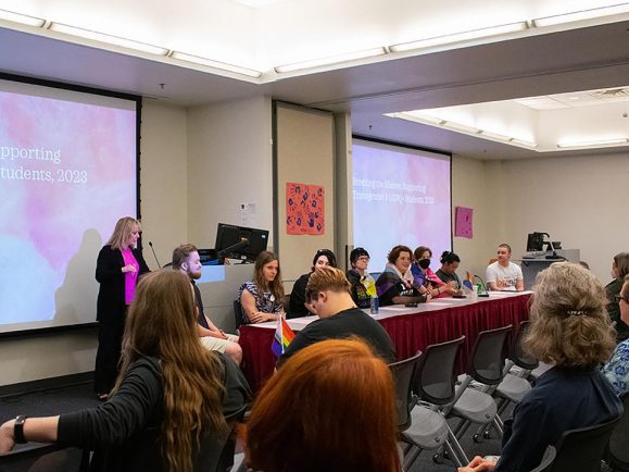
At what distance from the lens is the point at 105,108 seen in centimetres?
672

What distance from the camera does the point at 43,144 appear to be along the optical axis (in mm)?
6170

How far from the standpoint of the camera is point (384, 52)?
6.01m

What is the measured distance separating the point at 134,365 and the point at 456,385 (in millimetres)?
3287

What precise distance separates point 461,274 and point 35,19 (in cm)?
922

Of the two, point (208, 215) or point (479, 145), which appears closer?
point (208, 215)

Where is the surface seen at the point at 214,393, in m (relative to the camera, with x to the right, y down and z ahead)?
(-0.31, 0.48, 2.10)

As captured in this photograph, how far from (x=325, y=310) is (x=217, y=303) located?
285cm

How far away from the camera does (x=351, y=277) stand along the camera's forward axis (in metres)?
6.15

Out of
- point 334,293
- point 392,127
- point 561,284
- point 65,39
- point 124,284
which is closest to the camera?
point 561,284

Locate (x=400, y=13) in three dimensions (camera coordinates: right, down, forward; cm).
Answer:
(74, -193, 606)

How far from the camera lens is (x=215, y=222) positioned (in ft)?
24.8

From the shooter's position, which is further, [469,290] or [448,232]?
[448,232]

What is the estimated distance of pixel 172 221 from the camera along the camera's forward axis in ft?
24.9

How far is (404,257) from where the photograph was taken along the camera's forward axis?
691cm

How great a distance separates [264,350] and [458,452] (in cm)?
141

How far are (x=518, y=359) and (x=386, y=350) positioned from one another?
1737 millimetres

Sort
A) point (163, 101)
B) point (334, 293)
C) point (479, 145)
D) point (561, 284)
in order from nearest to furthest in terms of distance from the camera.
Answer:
point (561, 284) → point (334, 293) → point (163, 101) → point (479, 145)

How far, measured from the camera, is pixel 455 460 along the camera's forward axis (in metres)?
4.38

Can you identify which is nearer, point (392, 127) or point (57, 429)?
point (57, 429)

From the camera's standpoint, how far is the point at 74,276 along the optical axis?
649cm

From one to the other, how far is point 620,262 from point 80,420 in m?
5.02

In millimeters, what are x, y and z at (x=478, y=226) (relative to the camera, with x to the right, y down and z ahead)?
(3040, -175, 13223)
